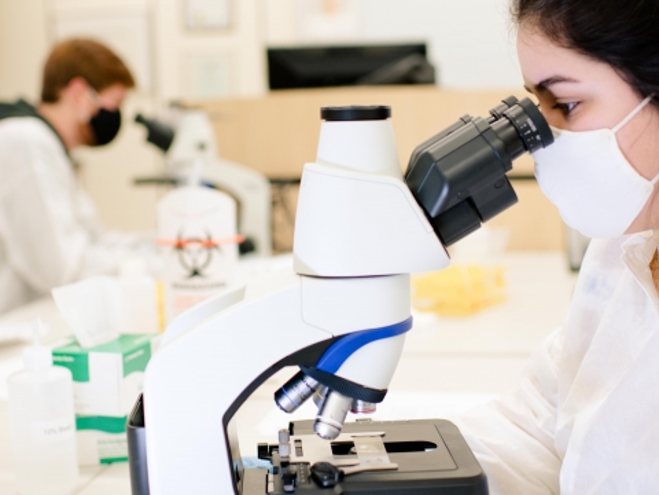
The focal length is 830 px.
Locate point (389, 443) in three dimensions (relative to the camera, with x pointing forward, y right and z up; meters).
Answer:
(0.81, 0.06, -0.19)

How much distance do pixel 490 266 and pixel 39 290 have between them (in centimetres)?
125

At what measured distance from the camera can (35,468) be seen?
930mm

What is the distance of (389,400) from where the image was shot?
1.21m

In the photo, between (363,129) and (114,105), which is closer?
(363,129)

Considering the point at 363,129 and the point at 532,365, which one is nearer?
the point at 363,129

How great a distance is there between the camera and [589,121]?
832 millimetres

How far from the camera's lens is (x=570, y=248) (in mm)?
2031

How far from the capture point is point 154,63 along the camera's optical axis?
183 inches

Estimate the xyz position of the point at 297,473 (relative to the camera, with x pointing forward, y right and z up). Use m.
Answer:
(0.72, -0.03, -0.20)

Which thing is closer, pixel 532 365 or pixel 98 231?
pixel 532 365

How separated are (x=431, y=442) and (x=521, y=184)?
1.67m

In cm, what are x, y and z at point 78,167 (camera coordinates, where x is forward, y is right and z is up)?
(461, -139, 44)

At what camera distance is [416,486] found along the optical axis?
0.70m

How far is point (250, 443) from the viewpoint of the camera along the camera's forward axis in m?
1.03

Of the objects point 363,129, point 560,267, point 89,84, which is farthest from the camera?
point 89,84

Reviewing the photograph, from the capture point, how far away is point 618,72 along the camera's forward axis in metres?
0.81

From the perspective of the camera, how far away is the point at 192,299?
4.53 ft

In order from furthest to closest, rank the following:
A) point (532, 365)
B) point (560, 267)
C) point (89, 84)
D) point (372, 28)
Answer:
point (372, 28) → point (89, 84) → point (560, 267) → point (532, 365)

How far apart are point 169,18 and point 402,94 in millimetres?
2518

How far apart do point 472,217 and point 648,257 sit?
0.38 meters

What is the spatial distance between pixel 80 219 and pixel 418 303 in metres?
1.20

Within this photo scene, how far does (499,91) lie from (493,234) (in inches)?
23.4
